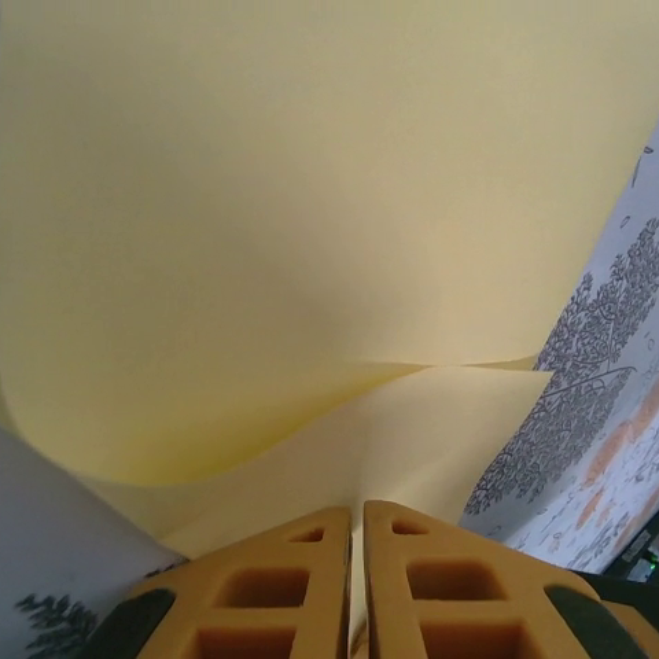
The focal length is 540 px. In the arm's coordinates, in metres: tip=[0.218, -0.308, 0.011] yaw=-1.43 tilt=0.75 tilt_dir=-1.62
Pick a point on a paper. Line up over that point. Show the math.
Paper: at (257, 202)
Spot straight below the gripper: (345, 519)
Offset right in the picture ≈ -0.012 m
Offset up in the picture ≈ 0.061 m
Picture right, in the arm's axes = (cos(yaw), sin(yaw)) = (cos(-1.43), sin(-1.43)) = (0.140, -0.990)
Picture up, in the arm's axes = (-sin(yaw), cos(yaw)) = (0.990, 0.140)
Move = offset right × picture right + offset up × picture up = -0.012 × (0.140, -0.990) + 0.061 × (0.990, 0.140) = (0.059, 0.020) m
Target = tip + move = (0.218, -0.308) + (0.059, 0.020) = (0.277, -0.288) m
Distance to move = √(0.059² + 0.020²) = 0.062 m
Lined up before the move (within 0.02 m)? 0.062 ≥ 0.02, so no
